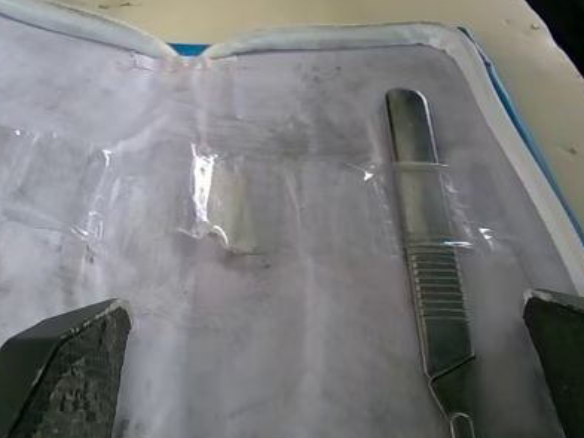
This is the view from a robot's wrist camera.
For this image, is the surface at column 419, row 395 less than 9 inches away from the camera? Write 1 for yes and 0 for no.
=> 1
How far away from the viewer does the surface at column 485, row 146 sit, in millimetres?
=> 143 millimetres
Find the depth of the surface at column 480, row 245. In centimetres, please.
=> 11.8 centimetres
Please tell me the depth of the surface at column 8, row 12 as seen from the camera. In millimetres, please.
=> 174 millimetres
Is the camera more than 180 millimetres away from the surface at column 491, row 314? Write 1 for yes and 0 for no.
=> 0
